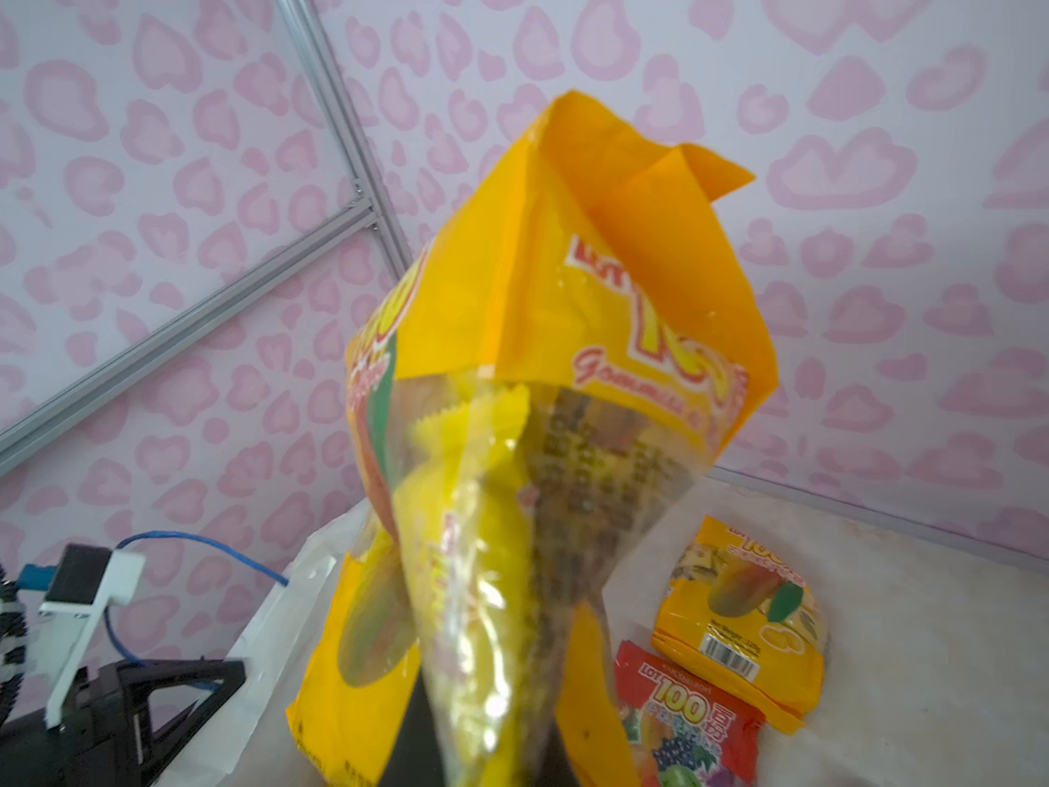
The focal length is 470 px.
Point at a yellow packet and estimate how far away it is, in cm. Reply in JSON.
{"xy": [740, 631], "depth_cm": 43.1}
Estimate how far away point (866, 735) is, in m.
0.410
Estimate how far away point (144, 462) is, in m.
0.597
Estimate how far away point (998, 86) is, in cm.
32.6
